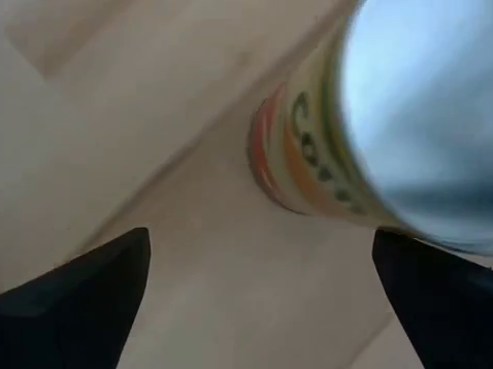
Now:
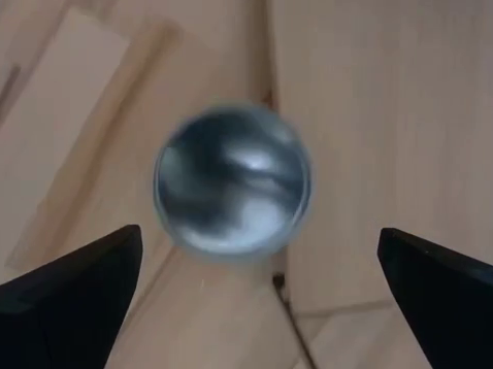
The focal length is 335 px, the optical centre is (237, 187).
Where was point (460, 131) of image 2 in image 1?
out of view
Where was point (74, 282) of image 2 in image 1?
on the gripper
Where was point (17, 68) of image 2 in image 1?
out of view
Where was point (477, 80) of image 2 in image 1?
out of view
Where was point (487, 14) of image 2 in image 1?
out of view
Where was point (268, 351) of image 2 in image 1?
[343, 282]
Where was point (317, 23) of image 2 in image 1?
out of view
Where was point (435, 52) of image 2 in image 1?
out of view
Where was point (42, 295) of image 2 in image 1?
on the gripper
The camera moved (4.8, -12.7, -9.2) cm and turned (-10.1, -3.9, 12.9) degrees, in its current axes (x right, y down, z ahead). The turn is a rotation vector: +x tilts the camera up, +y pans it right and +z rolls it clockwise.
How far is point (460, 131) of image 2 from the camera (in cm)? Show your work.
Match in image 1: out of view, so can't triangulate
Depth ≈ 20.5 cm
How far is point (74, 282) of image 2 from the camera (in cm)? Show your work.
Match in image 1: it moves with the camera, so can't triangulate
Depth ≈ 6.8 cm
